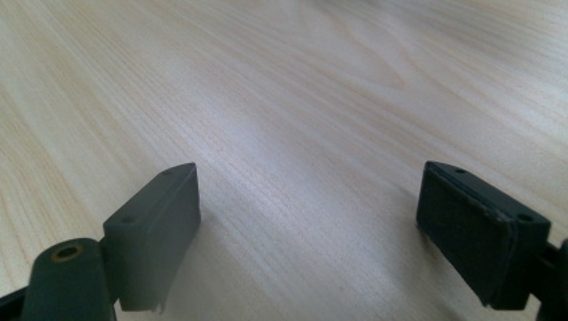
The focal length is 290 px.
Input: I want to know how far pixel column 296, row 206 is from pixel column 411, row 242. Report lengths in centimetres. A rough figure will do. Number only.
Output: 4
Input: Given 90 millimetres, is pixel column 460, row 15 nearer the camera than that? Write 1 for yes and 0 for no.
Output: 0
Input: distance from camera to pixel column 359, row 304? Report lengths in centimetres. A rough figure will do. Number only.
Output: 9
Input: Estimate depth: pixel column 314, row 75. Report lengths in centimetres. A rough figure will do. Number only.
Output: 14
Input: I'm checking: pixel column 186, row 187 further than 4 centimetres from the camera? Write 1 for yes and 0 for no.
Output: 1
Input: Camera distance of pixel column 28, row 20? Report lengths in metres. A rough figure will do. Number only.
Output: 0.16
